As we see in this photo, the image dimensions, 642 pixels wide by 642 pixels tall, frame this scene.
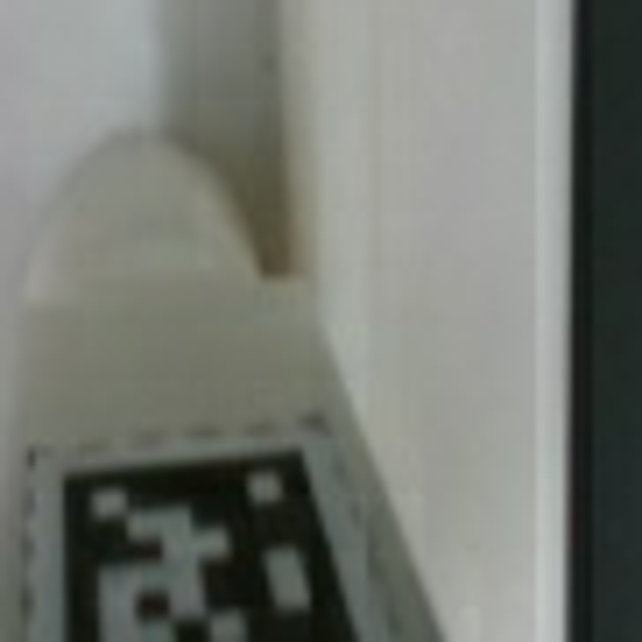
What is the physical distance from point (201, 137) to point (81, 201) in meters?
0.017

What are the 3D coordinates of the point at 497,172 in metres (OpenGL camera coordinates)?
(0.018, 0.009, -0.121)

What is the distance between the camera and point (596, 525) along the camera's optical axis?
0.540ft

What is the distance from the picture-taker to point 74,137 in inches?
5.45

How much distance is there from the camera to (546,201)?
123mm

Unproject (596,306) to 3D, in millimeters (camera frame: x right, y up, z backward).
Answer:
(37, 1, -158)

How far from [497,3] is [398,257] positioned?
0.018m

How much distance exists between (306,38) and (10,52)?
4.2cm

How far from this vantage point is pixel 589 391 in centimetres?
16.0

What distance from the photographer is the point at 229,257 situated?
127 millimetres

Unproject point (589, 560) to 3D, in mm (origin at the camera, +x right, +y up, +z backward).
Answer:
(37, -19, -165)

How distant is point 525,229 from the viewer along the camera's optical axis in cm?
12.3

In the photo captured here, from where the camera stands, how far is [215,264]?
0.124m

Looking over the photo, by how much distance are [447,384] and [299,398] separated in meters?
0.036

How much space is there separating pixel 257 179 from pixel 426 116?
0.031 metres

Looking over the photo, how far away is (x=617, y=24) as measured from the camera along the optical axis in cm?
15.1

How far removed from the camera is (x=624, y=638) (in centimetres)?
16.9
